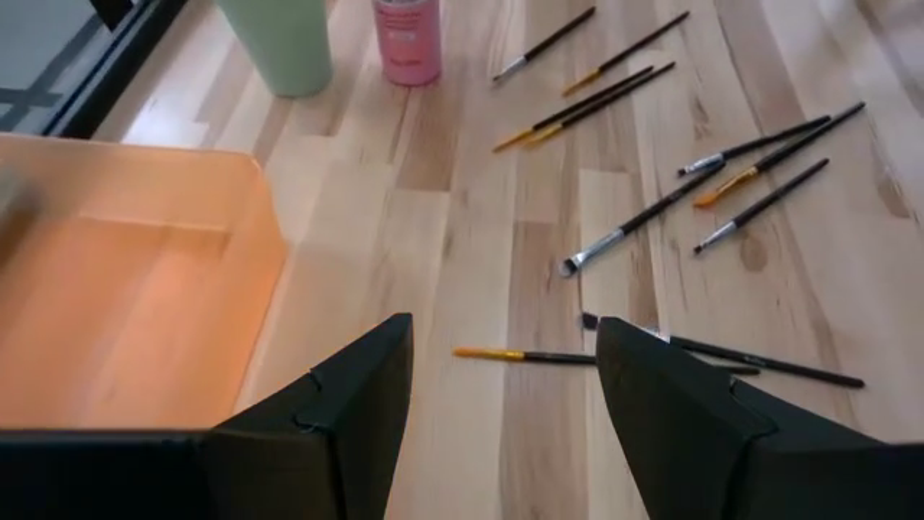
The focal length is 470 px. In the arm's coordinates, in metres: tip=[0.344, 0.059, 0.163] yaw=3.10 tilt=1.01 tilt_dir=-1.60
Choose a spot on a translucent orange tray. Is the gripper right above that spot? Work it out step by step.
Translucent orange tray: at (142, 262)
Going straight down, the gripper lands at: (493, 491)
Error right in the picture ≈ -0.217 m
Error up in the picture ≈ 0.128 m
Picture right, in the arm's axes = (cos(yaw), sin(yaw)) = (cos(3.10), sin(3.10)) = (-0.999, 0.042)
Picture up, in the arm's axes = (-sin(yaw), cos(yaw)) = (-0.042, -0.999)
Move = error right × picture right + error up × picture up = -0.217 × (-0.999, 0.042) + 0.128 × (-0.042, -0.999) = (0.211, -0.137) m
Goal = tip + move = (0.344, 0.059) + (0.211, -0.137) = (0.555, -0.078) m
Length of the move = √(0.211² + (-0.137)²) = 0.252 m
Lined up (within 0.02 m)? 0.252 ≥ 0.02, so no
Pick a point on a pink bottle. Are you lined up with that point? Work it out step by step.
Pink bottle: at (409, 64)
Going straight down, the gripper lands at: (493, 491)
Error right in the picture ≈ -0.056 m
Error up in the picture ≈ 0.290 m
Picture right, in the arm's axes = (cos(yaw), sin(yaw)) = (cos(3.10), sin(3.10)) = (-0.999, 0.042)
Picture up, in the arm's axes = (-sin(yaw), cos(yaw)) = (-0.042, -0.999)
Move = error right × picture right + error up × picture up = -0.056 × (-0.999, 0.042) + 0.290 × (-0.042, -0.999) = (0.044, -0.292) m
Goal = tip + move = (0.344, 0.059) + (0.044, -0.292) = (0.388, -0.233) m
Length of the move = √(0.044² + (-0.292)²) = 0.295 m
Lined up (within 0.02 m)? 0.295 ≥ 0.02, so no
